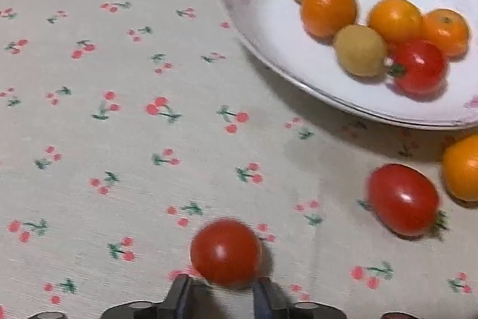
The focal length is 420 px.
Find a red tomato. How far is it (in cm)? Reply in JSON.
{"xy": [226, 251], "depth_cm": 15.4}
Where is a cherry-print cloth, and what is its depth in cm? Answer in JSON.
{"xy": [92, 112], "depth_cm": 21.1}
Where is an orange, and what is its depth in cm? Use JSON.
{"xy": [328, 8], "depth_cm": 21.0}
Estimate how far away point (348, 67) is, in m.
0.210
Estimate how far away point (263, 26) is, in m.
0.227
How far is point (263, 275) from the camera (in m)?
0.177
